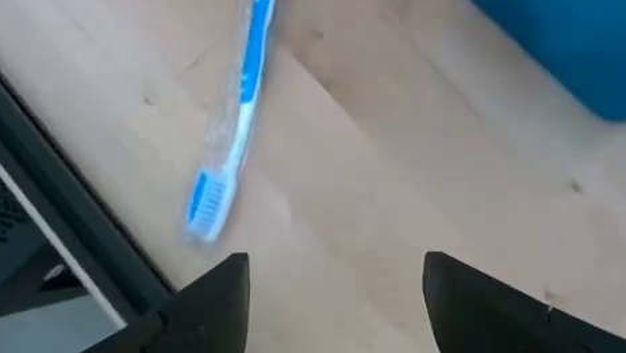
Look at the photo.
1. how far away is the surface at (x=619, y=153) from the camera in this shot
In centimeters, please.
~22 cm
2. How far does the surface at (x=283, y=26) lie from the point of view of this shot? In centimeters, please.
~22 cm
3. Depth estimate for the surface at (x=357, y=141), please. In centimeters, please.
~21 cm
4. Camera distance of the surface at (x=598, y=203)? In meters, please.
~0.21 m
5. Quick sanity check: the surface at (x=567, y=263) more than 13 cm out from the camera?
Yes
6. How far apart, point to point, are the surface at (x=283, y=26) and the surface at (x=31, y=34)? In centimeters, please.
~12 cm
